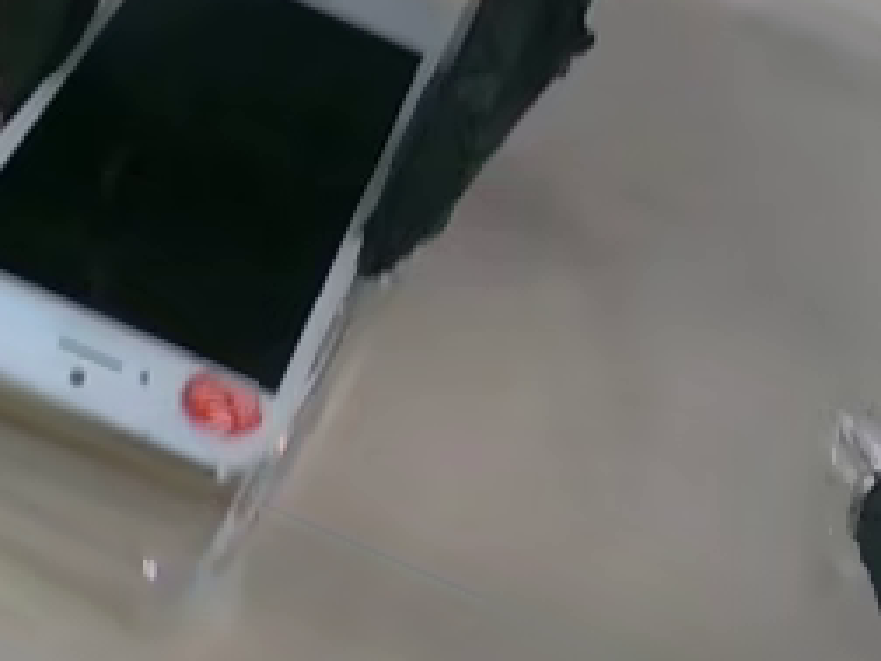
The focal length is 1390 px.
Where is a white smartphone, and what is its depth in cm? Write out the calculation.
Location: (138, 271)
Endpoints: (15, 122), (359, 249)
Size in the image = sqrt((359 - 15)^2 + (249 - 122)^2) = 367 px
Physical size ≈ 5.4 cm
Depth = focal length * physical size / size in the image = 1390 * 5.4 / 367 = 20.5 cm
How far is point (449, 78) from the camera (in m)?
0.199
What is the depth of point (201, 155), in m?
0.207
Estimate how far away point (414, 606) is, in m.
0.171
